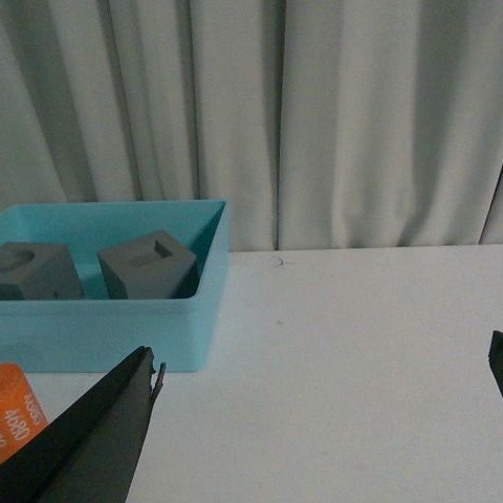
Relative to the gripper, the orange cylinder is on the left.
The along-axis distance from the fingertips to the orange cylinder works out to 15 cm.
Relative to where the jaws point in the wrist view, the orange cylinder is 21 cm down.
